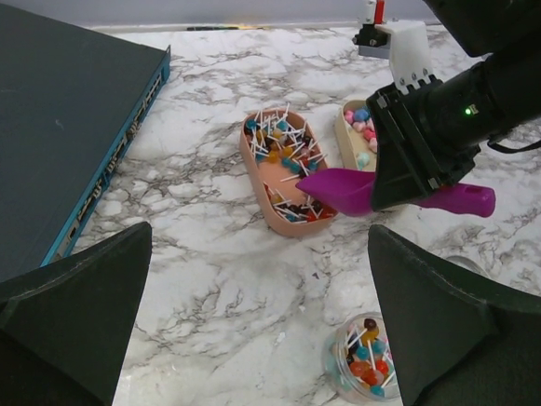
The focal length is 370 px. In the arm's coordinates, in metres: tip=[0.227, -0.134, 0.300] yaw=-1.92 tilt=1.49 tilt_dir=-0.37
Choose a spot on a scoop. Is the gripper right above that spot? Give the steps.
Scoop: pixel (344, 189)
Going straight down, the gripper lands at: (215, 359)
Offset right in the image ≈ 0.118 m
Offset up in the image ≈ 0.157 m
Image right, in the arm's axes = (cos(yaw), sin(yaw)) = (cos(-1.92), sin(-1.92)) = (-0.342, -0.940)
Image up, in the arm's axes = (-sin(yaw), cos(yaw)) = (0.940, -0.342)
Move = offset right × image right + offset up × image up = 0.118 × (-0.342, -0.940) + 0.157 × (0.940, -0.342) = (0.107, -0.165) m
Target = tip + move = (0.227, -0.134) + (0.107, -0.165) = (0.334, -0.299) m
Length of the move = √(0.107² + (-0.165)²) = 0.197 m
Lined up (within 0.02 m)? 0.197 ≥ 0.02, so no
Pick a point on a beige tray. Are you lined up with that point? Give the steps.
Beige tray: pixel (267, 175)
Going straight down, the gripper lands at: (215, 359)
Offset right in the image ≈ 0.052 m
Offset up in the image ≈ 0.241 m
Image right, in the arm's axes = (cos(yaw), sin(yaw)) = (cos(-1.92), sin(-1.92)) = (-0.342, -0.940)
Image up, in the arm's axes = (-sin(yaw), cos(yaw)) = (0.940, -0.342)
Move = offset right × image right + offset up × image up = 0.052 × (-0.342, -0.940) + 0.241 × (0.940, -0.342) = (0.209, -0.131) m
Target = tip + move = (0.227, -0.134) + (0.209, -0.131) = (0.436, -0.265) m
Length of the move = √(0.209² + (-0.131)²) = 0.247 m
Lined up (within 0.02 m)? 0.247 ≥ 0.02, so no
